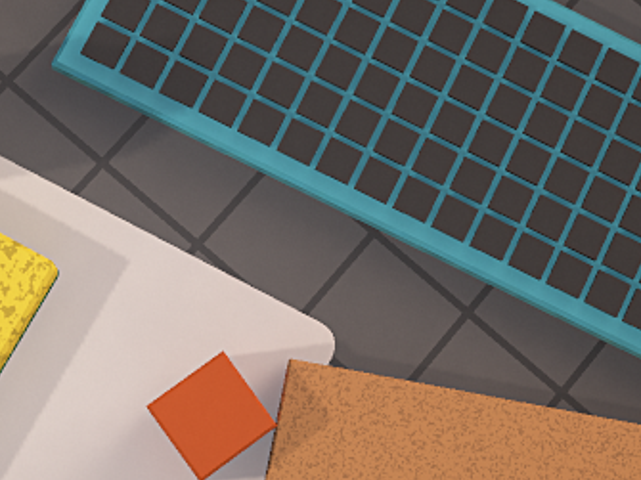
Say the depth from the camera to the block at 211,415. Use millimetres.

It's roughly 736 mm from the lens.

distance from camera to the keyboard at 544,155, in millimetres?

That's 784 mm.

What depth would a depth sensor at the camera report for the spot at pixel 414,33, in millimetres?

Roughly 790 mm from the viewpoint.

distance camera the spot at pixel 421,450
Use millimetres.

Maybe 758 mm.

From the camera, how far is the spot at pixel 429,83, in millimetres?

It's 785 mm away.

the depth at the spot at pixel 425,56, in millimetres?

Around 786 mm.

